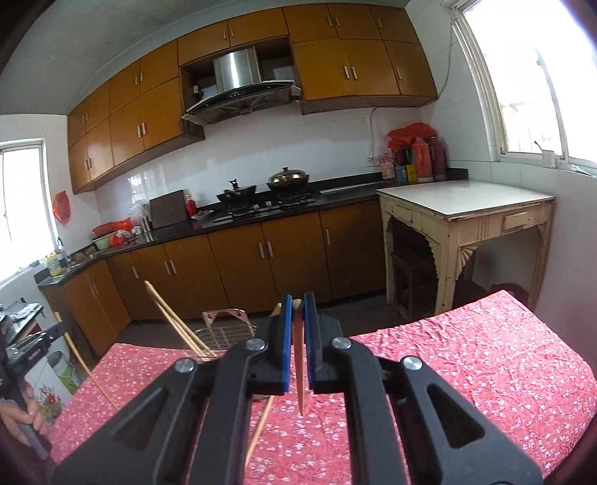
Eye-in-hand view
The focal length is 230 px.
0.9 metres — is pixel 365,141 closer than that to the camera? True or false?
false
I need the depth offset of pixel 144,171 relative to pixel 326,80, please. Give it in metres. Number only.
0.53
is pixel 440,326 nearer to camera compared to pixel 385,222
True or false?
true
Distance of pixel 429,187 from the lens in metres? Number only.
1.12
how about pixel 351,112, is it farther than 1 metre from the camera
True or false?
true
